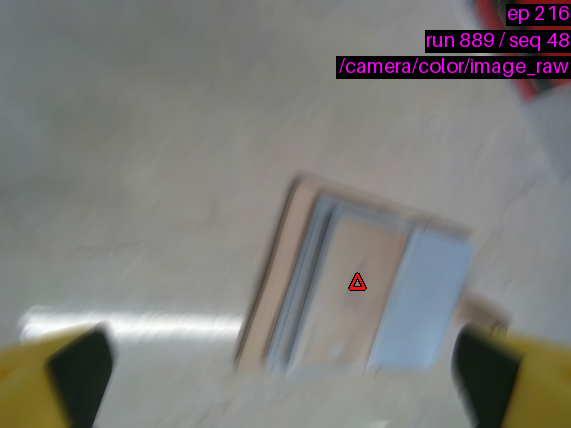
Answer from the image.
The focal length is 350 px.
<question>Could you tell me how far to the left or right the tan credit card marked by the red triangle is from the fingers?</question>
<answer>4.3 cm to the right.</answer>
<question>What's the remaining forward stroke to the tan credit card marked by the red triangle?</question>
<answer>9.4 cm.</answer>
